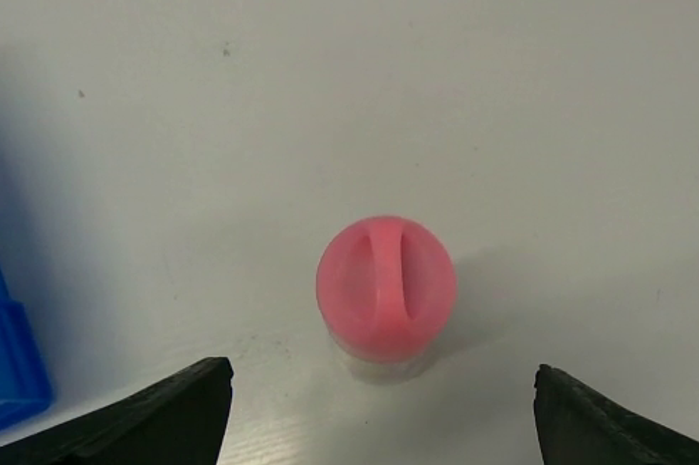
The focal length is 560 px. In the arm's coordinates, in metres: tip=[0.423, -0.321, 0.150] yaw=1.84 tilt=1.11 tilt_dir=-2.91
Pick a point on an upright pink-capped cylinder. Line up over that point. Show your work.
Upright pink-capped cylinder: pixel (385, 289)
Spot straight below the gripper: (373, 407)
Gap right in the image ≈ 0.002 m
Gap up in the image ≈ 0.024 m
Image right, in the arm's axes = (cos(yaw), sin(yaw)) = (cos(1.84), sin(1.84)) = (-0.266, 0.964)
Image up, in the arm's axes = (-sin(yaw), cos(yaw)) = (-0.964, -0.266)
Move = gap right × image right + gap up × image up = 0.002 × (-0.266, 0.964) + 0.024 × (-0.964, -0.266) = (-0.024, -0.004) m
Target = tip + move = (0.423, -0.321) + (-0.024, -0.004) = (0.399, -0.325) m
Length of the move = √((-0.024)² + (-0.004)²) = 0.024 m
Already lined up (within 0.02 m)? 0.024 ≥ 0.02, so no
